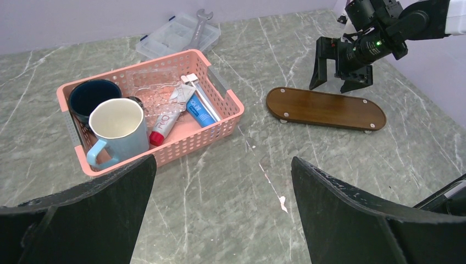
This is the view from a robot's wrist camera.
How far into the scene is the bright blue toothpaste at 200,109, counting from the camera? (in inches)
20.5 in
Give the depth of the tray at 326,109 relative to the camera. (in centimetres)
58.2 cm
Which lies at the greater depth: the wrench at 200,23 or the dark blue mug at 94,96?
the wrench
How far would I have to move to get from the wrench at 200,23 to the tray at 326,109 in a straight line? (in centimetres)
41.5 cm
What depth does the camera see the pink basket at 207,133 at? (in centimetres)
45.7 cm
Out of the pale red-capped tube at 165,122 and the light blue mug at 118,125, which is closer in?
the light blue mug
